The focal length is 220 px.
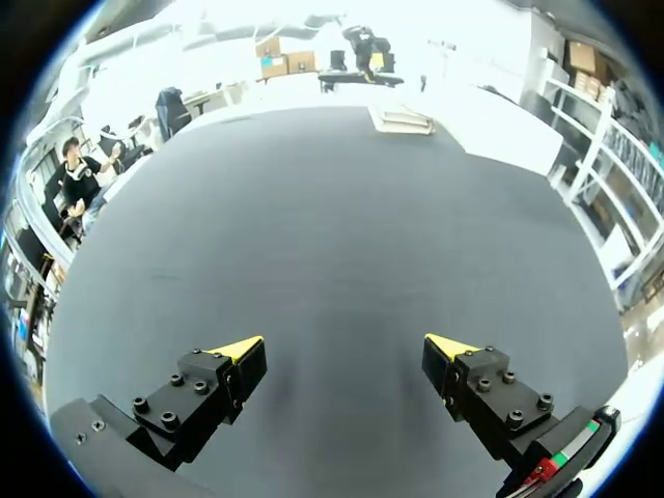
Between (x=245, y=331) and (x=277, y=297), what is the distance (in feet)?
0.15

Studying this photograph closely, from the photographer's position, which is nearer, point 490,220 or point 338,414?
point 338,414

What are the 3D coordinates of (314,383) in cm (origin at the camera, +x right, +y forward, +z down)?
(-2.3, 15.6, 10.1)

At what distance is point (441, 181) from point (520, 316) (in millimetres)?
243

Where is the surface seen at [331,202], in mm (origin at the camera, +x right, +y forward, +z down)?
(-16, 282, -73)

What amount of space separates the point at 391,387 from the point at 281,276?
0.15m

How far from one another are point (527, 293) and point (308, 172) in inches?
14.14

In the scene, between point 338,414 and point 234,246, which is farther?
point 234,246

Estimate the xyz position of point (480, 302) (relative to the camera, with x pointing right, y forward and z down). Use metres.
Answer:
(0.145, 0.196, 0.047)

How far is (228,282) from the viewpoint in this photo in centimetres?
20.9

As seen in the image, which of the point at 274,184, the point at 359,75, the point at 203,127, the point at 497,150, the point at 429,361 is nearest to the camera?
the point at 429,361

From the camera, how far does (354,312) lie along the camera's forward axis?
0.19m

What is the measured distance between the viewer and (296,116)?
1.721 ft

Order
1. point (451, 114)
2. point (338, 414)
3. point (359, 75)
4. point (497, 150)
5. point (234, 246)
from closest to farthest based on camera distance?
point (338, 414), point (234, 246), point (497, 150), point (451, 114), point (359, 75)

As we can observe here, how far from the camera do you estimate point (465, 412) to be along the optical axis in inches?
2.59

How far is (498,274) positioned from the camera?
0.22 m

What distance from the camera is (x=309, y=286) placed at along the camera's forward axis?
0.21m

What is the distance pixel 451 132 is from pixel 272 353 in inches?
24.36

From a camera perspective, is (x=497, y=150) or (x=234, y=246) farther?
(x=497, y=150)

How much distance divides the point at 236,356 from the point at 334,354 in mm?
103

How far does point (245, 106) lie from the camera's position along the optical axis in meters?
0.70

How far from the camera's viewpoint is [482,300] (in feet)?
0.65

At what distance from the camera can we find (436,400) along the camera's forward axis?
143 mm
